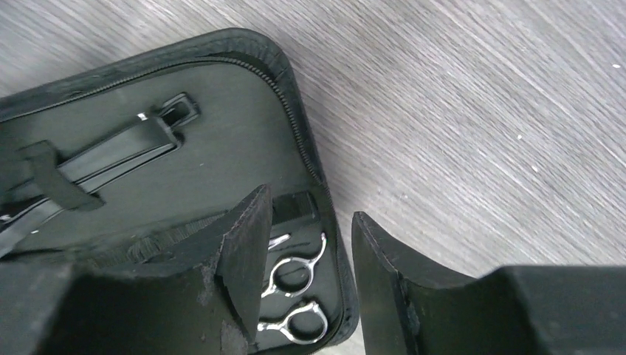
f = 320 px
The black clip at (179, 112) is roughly 0.018 meters across.
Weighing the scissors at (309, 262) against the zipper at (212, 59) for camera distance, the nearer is the zipper.
